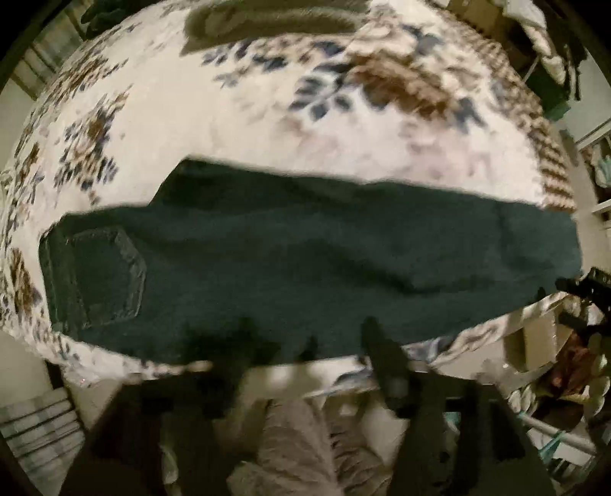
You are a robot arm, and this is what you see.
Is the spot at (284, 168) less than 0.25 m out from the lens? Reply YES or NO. YES.
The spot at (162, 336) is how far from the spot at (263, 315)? 0.106 m.
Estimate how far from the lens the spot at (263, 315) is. 0.189 m.
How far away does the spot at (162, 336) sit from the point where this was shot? 0.184 m.
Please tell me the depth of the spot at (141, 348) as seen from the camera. 0.183 m.
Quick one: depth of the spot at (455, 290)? 0.191 m.
